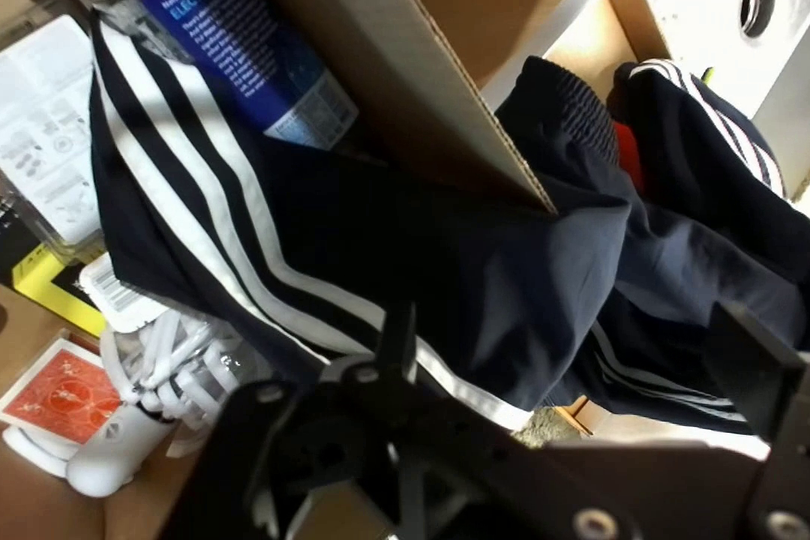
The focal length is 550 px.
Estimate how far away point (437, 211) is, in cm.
26.0
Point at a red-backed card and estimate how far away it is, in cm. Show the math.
Location: (63, 393)
Endpoints: (27, 370), (94, 433)
Apparent span = √((94 - 27)² + (433 - 370)²) = 92 px
Real span ≈ 6.2 cm
Distance = focal length × real span / apparent span = 550 × 6.2 / 92 = 37.1 cm
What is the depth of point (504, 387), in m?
0.251
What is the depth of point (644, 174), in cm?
49.1
